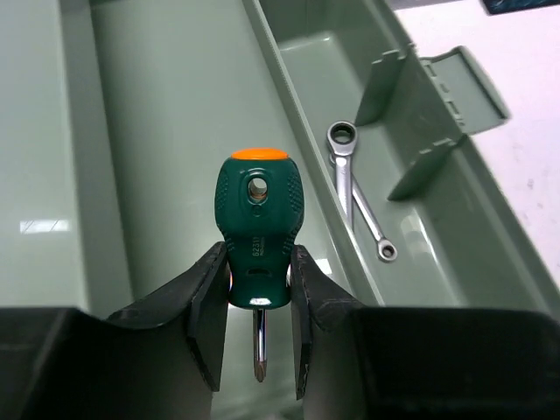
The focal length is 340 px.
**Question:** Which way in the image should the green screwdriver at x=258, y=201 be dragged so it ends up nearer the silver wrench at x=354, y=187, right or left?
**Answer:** right

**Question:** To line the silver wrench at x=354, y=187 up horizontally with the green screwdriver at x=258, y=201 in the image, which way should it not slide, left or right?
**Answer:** right

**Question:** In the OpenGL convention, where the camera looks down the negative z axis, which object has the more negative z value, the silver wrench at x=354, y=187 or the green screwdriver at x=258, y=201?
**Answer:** the silver wrench

